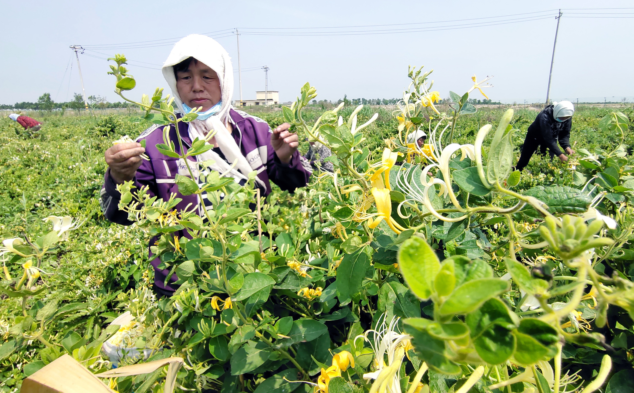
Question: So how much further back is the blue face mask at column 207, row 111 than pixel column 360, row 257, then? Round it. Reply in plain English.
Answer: My estimate is 29 in.

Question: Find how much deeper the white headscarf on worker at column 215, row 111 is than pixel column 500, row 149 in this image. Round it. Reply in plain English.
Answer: My estimate is 36 in.

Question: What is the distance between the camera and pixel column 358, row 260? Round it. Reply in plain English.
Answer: Depth: 21 in.

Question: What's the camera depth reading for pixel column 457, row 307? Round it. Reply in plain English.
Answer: Depth: 14 in.

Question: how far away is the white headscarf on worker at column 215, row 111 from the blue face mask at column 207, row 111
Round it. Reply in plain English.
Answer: Somewhere around 2 in.

